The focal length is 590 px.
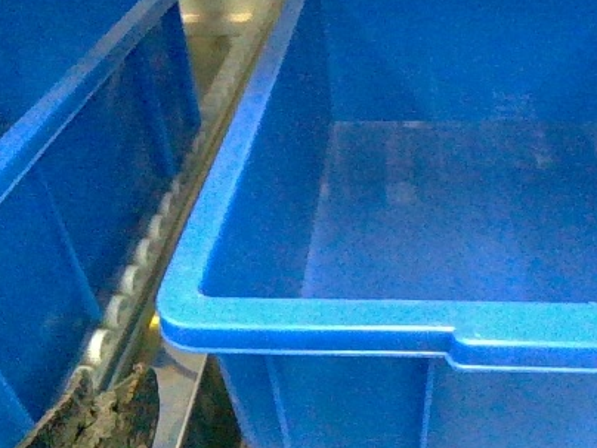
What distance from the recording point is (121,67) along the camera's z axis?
506 millimetres

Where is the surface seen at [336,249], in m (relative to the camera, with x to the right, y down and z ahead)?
(0.034, 0.023, 0.527)

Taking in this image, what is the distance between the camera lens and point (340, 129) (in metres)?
0.697

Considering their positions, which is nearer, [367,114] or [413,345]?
[413,345]

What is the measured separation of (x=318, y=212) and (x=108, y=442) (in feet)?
1.609

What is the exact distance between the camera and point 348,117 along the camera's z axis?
69.4cm

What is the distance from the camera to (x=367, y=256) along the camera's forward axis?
51.3 cm

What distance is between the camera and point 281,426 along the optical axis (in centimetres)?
29.4

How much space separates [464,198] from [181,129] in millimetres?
292

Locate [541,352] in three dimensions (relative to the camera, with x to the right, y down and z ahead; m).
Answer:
(0.085, 0.045, 0.196)

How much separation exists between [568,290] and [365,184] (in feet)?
0.747

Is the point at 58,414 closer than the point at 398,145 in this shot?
Yes

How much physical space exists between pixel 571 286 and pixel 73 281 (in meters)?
0.383

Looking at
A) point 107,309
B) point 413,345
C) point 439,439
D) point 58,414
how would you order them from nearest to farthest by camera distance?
1. point 58,414
2. point 413,345
3. point 439,439
4. point 107,309

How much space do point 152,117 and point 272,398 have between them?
36.6 cm

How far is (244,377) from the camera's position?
0.269 m

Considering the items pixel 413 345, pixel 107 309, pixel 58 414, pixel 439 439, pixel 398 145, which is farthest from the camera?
pixel 398 145

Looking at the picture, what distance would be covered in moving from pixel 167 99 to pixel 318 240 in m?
0.207

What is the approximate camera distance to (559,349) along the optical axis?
194 mm

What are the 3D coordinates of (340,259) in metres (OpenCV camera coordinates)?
(0.037, 0.031, 0.515)

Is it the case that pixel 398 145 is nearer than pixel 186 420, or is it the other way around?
pixel 186 420

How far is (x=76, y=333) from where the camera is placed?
440mm

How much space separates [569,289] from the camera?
45.8 centimetres
